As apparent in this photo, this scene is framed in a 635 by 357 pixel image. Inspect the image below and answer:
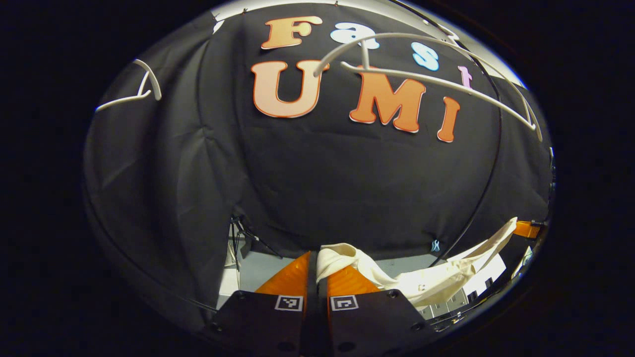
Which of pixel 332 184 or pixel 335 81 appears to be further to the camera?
pixel 332 184

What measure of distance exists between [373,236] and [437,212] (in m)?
0.47

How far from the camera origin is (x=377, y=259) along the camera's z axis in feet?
3.50

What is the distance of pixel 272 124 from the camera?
0.62m

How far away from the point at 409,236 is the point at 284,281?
1139mm

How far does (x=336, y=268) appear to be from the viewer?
0.339 ft

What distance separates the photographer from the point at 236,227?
0.86m

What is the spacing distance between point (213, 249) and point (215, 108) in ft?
2.60

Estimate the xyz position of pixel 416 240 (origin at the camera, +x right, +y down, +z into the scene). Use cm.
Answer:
(77.1, 52.9, 96.6)

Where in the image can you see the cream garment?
(436,277)

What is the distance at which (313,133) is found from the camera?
2.107 feet

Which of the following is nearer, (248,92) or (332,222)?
(248,92)

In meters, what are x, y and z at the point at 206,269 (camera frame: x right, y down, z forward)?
(-0.589, 0.542, 0.558)

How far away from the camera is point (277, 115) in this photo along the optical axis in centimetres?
59.6

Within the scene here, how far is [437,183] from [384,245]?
23.80 inches

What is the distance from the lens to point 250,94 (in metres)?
0.55

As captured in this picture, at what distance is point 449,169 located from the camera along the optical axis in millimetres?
647
